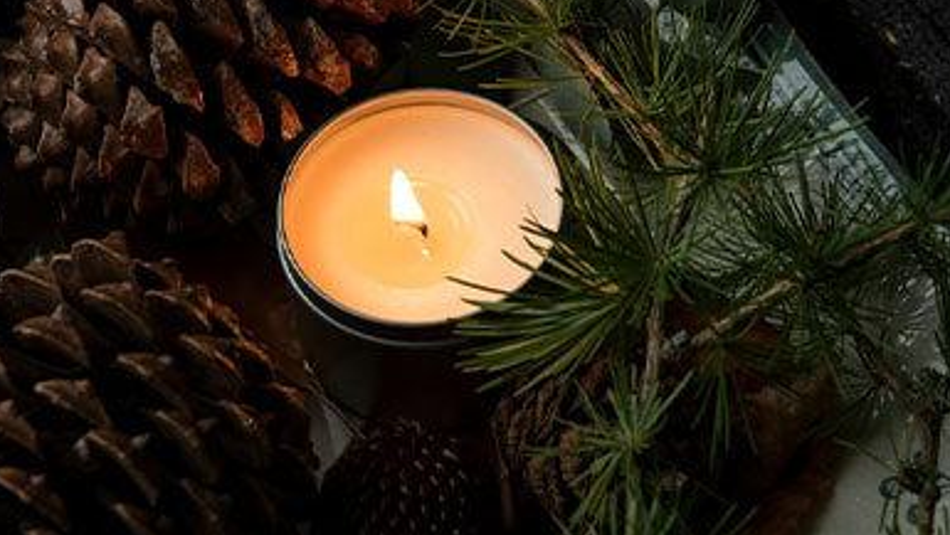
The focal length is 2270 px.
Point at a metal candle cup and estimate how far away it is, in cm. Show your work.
Position in the image: (408, 242)
Opposite edges: (354, 412), (457, 92)
Size in pixels = sqrt((457 - 354)**2 + (412 - 92)**2) = 336 px
Physical size ~ 4.6 cm
Distance = focal length * physical size / size in pixels = 2270 * 4.6 / 336 = 31.1 cm
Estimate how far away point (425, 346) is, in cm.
29.4
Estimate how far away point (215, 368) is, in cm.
27.2
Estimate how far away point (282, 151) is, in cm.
30.5
